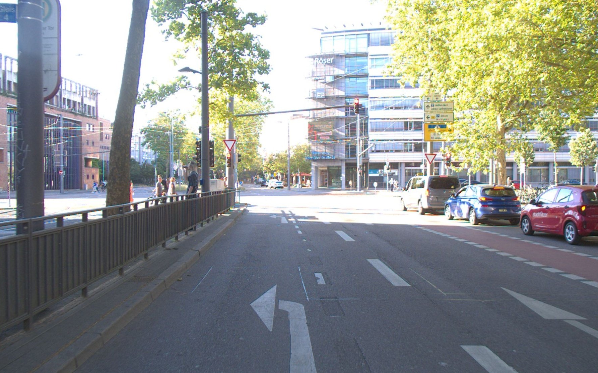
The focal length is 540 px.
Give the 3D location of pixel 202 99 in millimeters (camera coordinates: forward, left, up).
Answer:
(22137, 3958, 3406)

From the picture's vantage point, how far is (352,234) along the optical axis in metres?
15.8

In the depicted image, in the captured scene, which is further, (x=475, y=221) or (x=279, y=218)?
(x=279, y=218)

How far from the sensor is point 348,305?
6.80 metres

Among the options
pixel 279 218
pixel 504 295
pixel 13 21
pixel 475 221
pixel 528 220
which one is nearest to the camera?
pixel 13 21

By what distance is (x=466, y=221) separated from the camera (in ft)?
69.1

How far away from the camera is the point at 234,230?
54.4 feet

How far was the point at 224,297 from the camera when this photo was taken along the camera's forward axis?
23.5 ft

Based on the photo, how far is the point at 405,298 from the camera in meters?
7.15

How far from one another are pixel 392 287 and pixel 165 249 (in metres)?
4.63

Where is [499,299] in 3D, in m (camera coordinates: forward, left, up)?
(7.24, -2.68, -1.45)

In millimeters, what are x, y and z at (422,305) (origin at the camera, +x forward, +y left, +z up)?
(6851, -1567, -1439)

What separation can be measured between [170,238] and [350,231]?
22.5 ft

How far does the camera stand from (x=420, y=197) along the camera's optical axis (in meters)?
27.1

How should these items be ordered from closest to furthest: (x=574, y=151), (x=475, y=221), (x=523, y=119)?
(x=475, y=221) → (x=523, y=119) → (x=574, y=151)

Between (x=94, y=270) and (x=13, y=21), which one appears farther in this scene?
(x=94, y=270)

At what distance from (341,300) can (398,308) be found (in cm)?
81

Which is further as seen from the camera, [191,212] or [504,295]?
[191,212]

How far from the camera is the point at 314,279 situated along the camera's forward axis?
8473mm

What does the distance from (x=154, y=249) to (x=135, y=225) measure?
6.39ft

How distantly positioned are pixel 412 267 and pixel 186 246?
452 cm

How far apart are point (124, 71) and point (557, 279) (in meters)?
8.62

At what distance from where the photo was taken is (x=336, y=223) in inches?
791
